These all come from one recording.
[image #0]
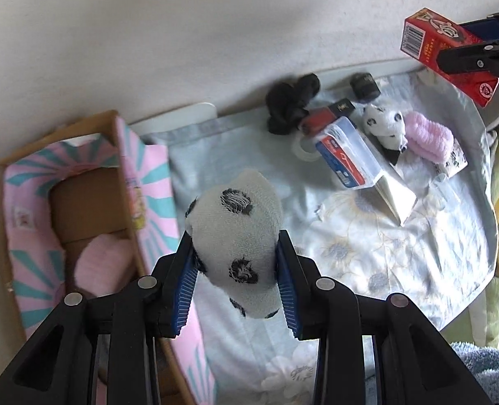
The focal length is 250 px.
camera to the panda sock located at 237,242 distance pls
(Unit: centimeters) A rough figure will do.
approx. 10 cm

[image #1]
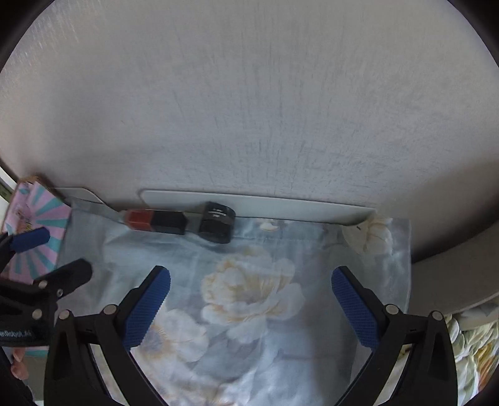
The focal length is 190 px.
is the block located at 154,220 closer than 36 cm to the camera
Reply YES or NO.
YES

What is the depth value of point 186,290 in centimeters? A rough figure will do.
approx. 20 cm

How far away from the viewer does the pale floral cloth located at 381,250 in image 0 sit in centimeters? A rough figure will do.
approx. 28 cm

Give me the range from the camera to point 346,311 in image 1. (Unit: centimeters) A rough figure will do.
approx. 8 cm

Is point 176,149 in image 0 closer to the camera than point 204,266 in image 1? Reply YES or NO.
NO

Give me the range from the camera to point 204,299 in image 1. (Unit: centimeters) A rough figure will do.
approx. 20 cm

